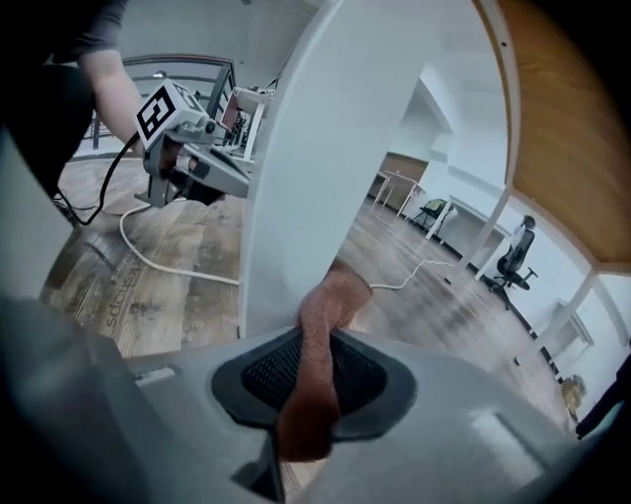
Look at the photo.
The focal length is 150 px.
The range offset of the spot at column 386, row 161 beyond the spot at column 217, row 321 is 3165 mm.
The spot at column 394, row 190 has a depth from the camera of 3237 mm.
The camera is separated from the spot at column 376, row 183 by 3728 mm.
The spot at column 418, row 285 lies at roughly 535 mm from the camera.
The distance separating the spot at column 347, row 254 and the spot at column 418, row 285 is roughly 334 mm.
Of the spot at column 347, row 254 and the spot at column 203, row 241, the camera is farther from the spot at column 347, row 254.
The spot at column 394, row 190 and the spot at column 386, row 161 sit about 890 mm from each other.
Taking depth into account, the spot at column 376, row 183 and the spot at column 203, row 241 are 4361 mm apart.
